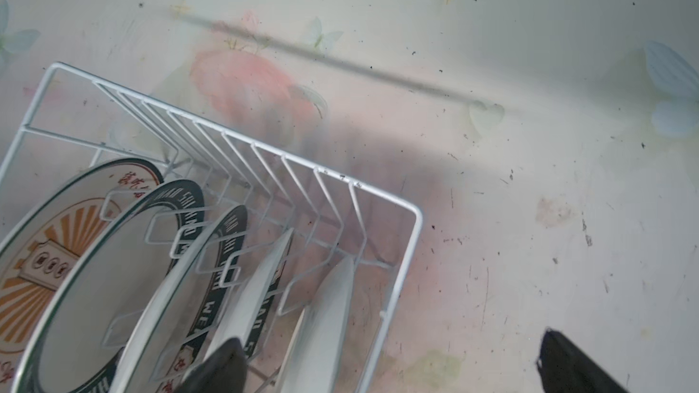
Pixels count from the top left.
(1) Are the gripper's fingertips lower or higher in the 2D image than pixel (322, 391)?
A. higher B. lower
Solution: A. higher
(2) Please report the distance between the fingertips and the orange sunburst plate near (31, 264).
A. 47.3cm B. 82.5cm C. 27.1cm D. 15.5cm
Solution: C. 27.1cm
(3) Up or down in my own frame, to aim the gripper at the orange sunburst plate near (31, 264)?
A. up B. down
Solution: B. down
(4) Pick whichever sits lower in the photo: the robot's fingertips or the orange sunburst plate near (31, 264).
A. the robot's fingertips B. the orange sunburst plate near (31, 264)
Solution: A. the robot's fingertips
